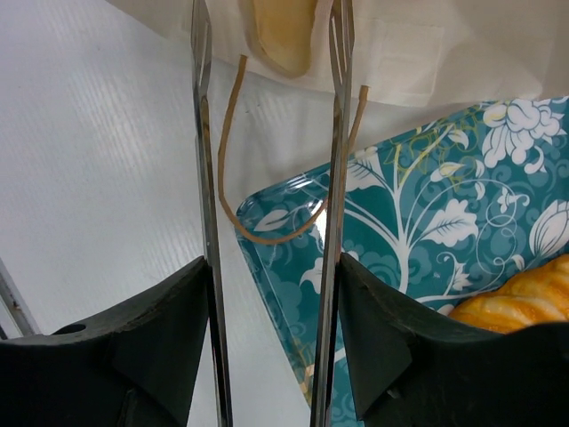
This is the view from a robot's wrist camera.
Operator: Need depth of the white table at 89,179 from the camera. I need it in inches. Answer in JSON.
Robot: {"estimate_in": 8.9}
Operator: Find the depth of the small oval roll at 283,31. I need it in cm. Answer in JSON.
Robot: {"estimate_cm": 18.7}
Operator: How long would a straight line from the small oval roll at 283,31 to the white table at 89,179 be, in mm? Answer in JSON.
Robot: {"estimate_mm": 152}
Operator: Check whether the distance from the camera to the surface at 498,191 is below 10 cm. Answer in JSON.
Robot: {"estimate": false}
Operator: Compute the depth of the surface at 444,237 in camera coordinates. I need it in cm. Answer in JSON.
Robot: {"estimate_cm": 25.9}
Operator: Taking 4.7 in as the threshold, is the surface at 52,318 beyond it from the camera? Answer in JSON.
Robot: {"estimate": true}
